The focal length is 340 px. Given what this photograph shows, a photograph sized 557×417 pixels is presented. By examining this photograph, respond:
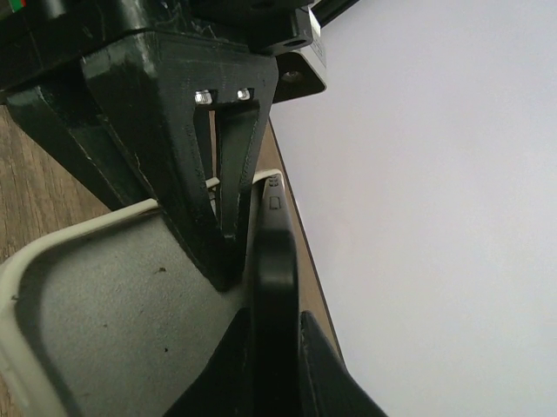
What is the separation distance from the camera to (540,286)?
0.430 metres

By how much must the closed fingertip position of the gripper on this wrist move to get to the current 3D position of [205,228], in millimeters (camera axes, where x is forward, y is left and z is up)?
(5, 22, 29)

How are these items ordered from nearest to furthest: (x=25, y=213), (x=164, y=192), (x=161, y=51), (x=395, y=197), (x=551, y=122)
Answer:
(x=161, y=51) → (x=164, y=192) → (x=25, y=213) → (x=551, y=122) → (x=395, y=197)

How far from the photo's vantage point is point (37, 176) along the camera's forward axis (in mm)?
277

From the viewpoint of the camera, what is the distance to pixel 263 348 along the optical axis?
0.070m

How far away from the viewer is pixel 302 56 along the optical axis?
141 mm

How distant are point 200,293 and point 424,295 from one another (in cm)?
48.3

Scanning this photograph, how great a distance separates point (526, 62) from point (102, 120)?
551 mm

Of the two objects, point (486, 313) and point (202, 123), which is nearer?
point (202, 123)

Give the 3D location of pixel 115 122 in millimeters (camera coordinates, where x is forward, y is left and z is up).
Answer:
(79, 38, 20)

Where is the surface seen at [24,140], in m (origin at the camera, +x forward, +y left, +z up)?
(0.279, 0.210, 0.057)

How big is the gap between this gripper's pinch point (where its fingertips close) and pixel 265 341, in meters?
0.026

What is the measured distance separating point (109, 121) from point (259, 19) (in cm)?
5.1

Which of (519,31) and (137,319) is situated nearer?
(137,319)

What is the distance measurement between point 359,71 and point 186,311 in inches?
22.96

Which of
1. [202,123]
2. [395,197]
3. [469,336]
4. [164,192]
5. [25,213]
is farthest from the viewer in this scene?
[395,197]

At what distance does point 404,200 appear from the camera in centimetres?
53.5

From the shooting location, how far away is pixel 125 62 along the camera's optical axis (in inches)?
2.70

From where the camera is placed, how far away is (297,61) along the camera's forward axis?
0.144 metres

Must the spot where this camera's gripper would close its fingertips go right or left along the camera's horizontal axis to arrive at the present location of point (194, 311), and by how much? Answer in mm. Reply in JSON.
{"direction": "left", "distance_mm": 27}

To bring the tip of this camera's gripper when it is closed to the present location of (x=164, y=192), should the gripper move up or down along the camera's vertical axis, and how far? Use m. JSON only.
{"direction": "up", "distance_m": 0.039}

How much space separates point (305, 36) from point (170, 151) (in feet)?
0.191

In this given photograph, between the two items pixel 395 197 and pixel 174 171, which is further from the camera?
pixel 395 197

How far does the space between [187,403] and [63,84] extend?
84mm

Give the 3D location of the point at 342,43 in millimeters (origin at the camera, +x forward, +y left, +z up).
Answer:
(612, -119, 299)

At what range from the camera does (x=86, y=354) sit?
2.94 inches

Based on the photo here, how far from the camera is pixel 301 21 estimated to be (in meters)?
0.102
